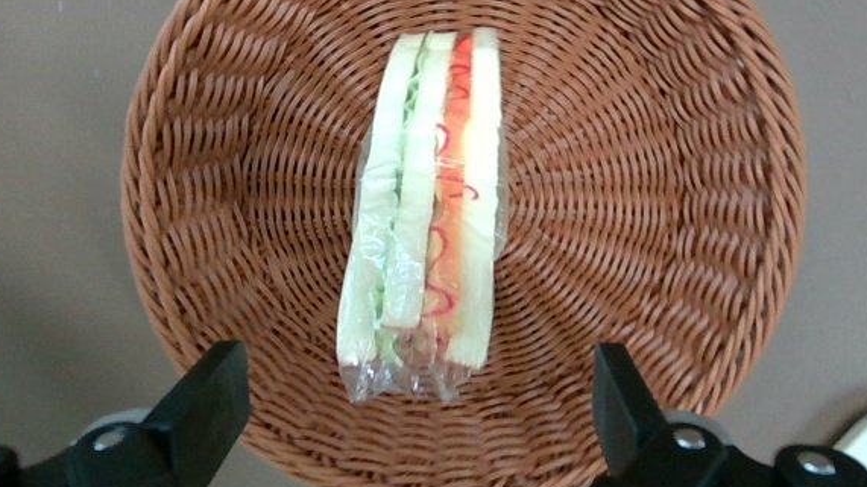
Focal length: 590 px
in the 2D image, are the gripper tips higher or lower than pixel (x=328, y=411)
higher
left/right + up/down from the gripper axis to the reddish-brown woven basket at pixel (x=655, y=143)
11 cm to the right, then 4 cm up
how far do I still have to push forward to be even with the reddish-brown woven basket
14 cm
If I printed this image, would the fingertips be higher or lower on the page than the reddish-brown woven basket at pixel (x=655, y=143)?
lower
